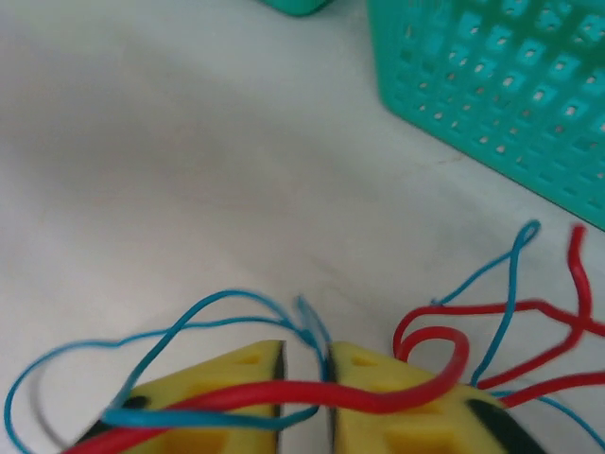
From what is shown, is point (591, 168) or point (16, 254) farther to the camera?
point (16, 254)

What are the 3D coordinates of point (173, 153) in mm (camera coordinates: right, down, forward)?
(-65, -37, 188)

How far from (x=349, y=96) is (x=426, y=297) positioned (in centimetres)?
11.8

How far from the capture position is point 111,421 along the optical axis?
58mm

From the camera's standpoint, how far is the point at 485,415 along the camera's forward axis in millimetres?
60

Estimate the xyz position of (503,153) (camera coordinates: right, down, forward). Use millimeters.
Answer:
(91, -33, 165)

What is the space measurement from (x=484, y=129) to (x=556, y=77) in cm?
4.4

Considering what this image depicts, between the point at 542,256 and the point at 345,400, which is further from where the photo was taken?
the point at 542,256

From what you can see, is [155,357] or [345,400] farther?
[155,357]

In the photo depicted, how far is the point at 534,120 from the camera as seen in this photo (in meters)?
0.137

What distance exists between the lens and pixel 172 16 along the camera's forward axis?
9.50 inches

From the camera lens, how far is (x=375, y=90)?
20.9 cm

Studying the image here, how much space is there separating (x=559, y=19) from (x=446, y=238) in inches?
3.49

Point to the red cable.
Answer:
(322, 391)

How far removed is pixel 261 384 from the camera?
67 mm

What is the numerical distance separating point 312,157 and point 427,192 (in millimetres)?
59

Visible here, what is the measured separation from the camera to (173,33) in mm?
233

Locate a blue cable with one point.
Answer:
[228,294]

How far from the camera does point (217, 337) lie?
0.478 feet
